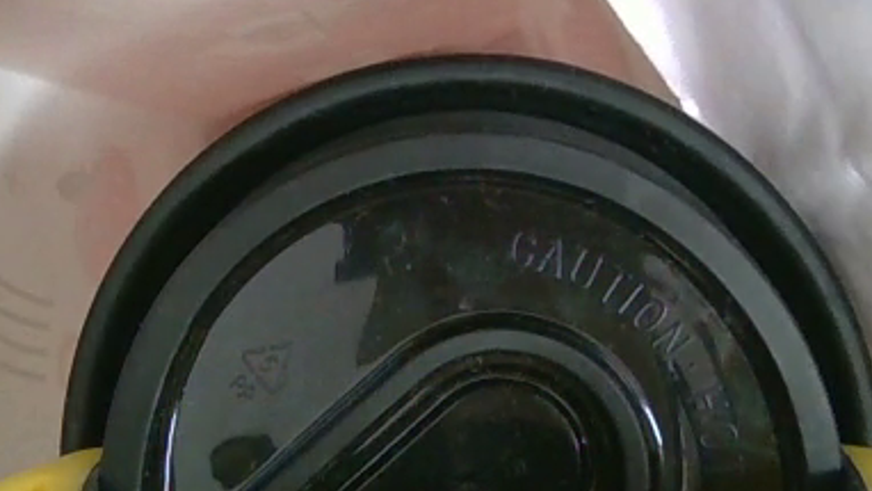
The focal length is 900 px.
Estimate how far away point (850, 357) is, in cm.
9.2
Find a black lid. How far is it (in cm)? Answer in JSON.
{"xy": [473, 423], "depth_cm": 8.6}
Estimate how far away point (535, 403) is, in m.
0.09
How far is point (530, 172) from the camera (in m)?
0.09
